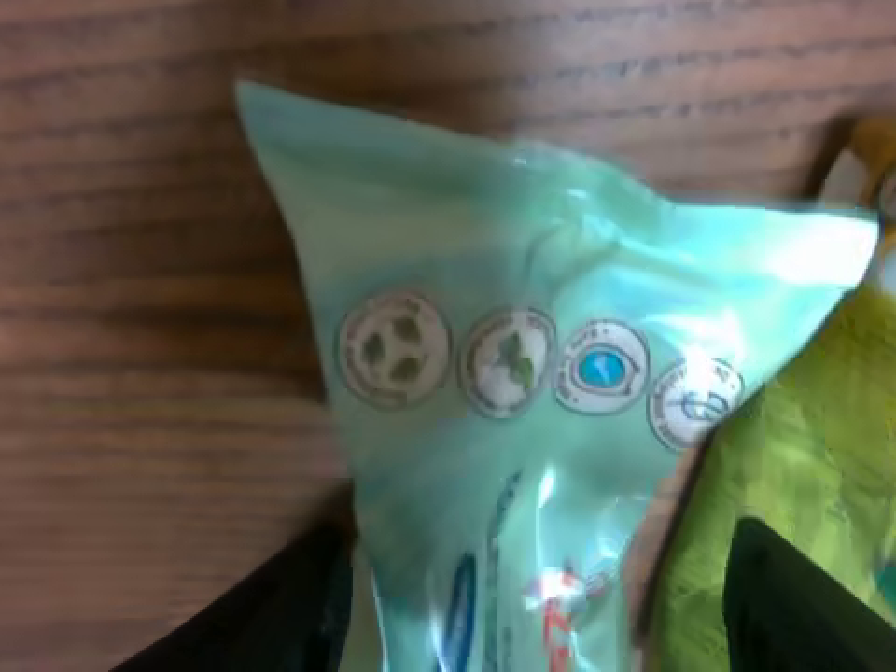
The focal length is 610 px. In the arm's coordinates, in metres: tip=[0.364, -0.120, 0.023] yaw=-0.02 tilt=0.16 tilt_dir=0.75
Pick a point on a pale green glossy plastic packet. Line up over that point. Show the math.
Pale green glossy plastic packet: pixel (560, 314)
Going straight down, the gripper lands at: (523, 553)
Gap right in the image ~ 0.004 m
Gap up in the image ~ 0.041 m
Image right, in the arm's axes = (cos(yaw), sin(yaw)) = (cos(-0.02), sin(-0.02)) = (1.000, -0.020)
Image up, in the arm's axes = (-sin(yaw), cos(yaw)) = (0.020, 1.000)
Move = gap right * image right + gap up * image up = 0.004 * (1.000, -0.020) + 0.041 * (0.020, 1.000) = (0.005, 0.041) m
Target = tip + move = (0.364, -0.120) + (0.005, 0.041) = (0.369, -0.079) m
Length of the move = sqrt(0.005**2 + 0.041**2) = 0.041 m
Lined up before the move (within 0.02 m)? 0.041 >= 0.02, so no
